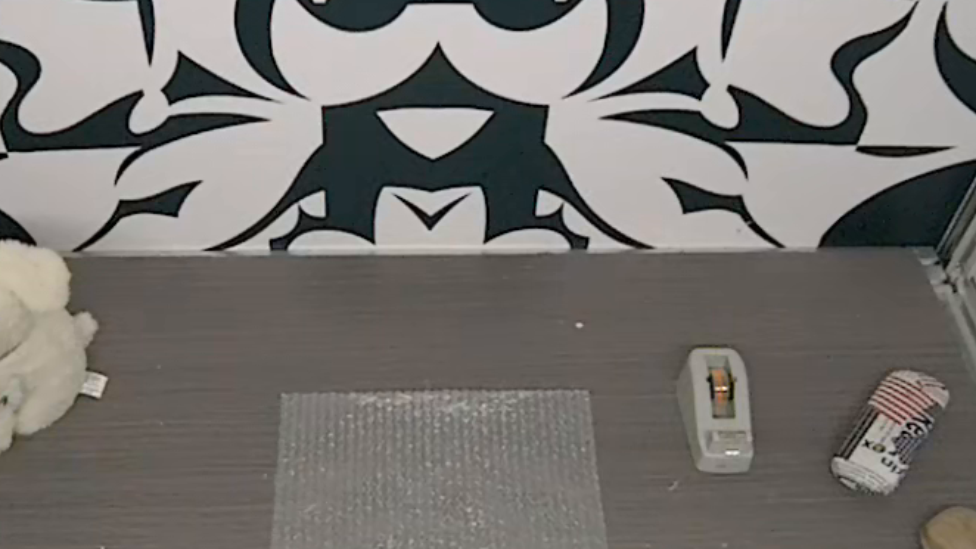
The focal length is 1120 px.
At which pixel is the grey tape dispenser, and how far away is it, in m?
(718, 387), 1.057 m
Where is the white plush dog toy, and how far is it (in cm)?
(8, 353), 99.7 cm
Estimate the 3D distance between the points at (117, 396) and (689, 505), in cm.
56.1
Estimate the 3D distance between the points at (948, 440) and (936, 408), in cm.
4.1
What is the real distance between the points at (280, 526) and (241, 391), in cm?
16.2
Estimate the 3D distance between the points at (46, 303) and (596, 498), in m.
0.524
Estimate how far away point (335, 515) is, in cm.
102.0
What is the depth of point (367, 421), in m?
1.084
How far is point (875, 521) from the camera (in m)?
1.021
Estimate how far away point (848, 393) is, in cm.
108.2
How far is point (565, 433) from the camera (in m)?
1.071
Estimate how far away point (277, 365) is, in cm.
113.2
